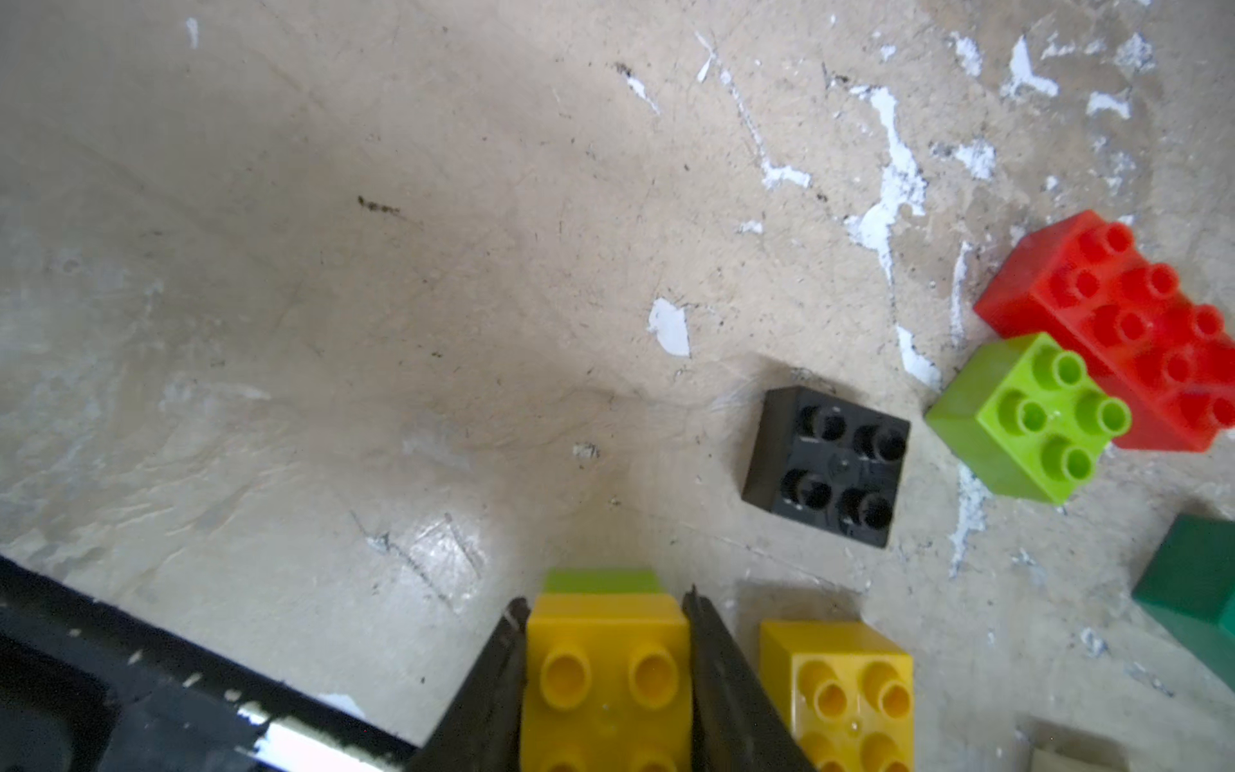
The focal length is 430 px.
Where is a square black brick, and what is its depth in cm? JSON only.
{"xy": [828, 465], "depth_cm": 11.0}
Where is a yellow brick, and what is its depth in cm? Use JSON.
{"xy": [605, 674], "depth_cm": 7.8}
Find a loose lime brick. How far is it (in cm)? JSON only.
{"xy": [1030, 417], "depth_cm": 11.4}
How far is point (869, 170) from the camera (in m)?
0.140
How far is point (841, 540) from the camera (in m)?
0.128
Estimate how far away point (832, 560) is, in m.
0.127
